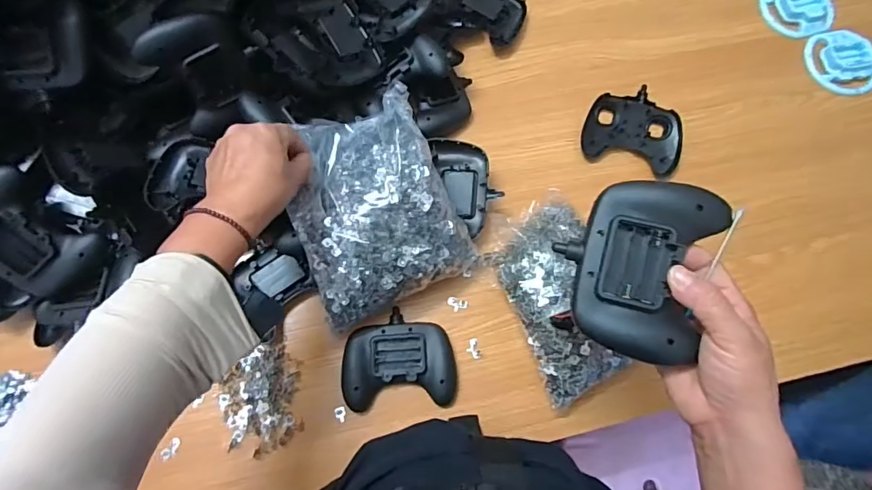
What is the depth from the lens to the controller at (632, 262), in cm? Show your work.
Opposite edges: (644, 180), (646, 363)
Physical size across the view: about 13.0 cm
Size in the image = sqrt((646 - 644)^2 + (363 - 180)^2) = 183 px
Focal length: about 480 px
Depth = focal length * physical size / size in the image = 480 * 13.0 / 183 = 34.1 cm
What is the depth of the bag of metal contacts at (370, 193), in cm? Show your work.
Opposite edges: (295, 125), (376, 314)
Physical size across the view: about 21.4 cm
Size in the image = sqrt((376 - 295)^2 + (314 - 125)^2) = 206 px
Depth = focal length * physical size / size in the image = 480 * 21.4 / 206 = 49.9 cm
